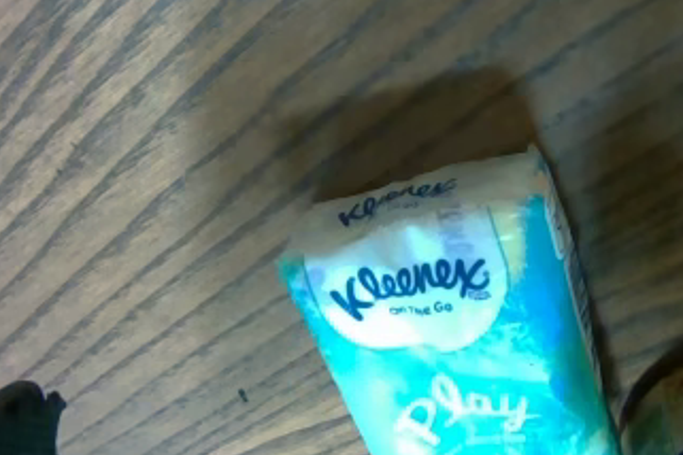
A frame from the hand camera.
end-effector offset to the Kleenex pack at (430,266) (cm):
right by 0, then up by 0, then forward by 3
